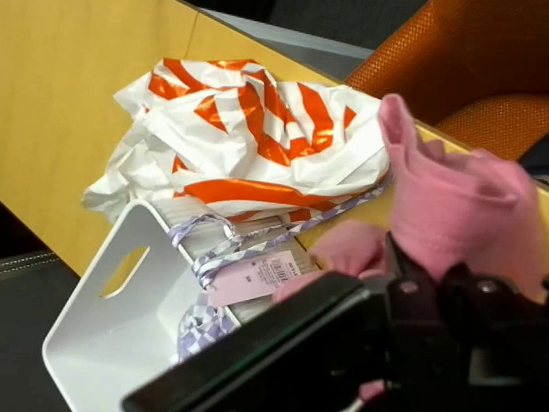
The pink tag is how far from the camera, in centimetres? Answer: 44.6 cm
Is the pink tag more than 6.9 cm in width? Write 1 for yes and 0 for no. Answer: 0
